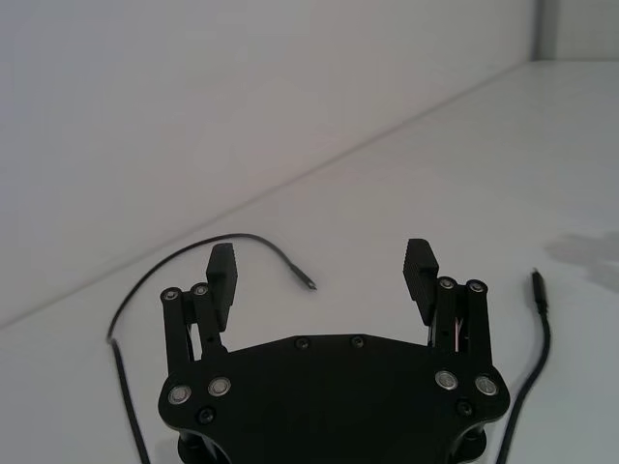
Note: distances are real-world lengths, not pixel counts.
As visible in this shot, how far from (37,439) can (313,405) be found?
0.346 m

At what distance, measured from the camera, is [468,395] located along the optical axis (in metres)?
0.105

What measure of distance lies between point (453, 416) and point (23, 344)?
48.1 centimetres

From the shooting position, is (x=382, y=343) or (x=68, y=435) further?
(x=68, y=435)

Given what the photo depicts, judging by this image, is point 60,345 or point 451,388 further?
point 60,345

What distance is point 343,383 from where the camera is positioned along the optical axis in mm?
110

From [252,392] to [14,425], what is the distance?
364mm

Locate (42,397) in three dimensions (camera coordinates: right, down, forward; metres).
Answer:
(-0.257, 0.158, 0.363)

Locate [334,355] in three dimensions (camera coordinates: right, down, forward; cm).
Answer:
(0.8, 3.8, 11.8)

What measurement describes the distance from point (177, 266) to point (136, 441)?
0.770ft

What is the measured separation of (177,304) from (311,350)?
0.200ft

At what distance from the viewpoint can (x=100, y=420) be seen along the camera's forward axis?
1.078ft

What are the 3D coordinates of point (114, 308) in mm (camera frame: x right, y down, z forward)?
(-232, 90, 452)

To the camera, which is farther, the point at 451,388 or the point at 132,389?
the point at 132,389

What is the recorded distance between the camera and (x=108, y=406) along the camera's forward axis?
1.113 ft

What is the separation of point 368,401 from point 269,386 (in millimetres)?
28

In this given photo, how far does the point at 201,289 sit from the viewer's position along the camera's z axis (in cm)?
15.6

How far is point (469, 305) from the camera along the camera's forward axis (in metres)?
0.147

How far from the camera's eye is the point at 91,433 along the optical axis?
318 mm

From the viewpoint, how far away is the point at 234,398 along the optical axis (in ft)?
0.351

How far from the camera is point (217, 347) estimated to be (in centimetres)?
13.8
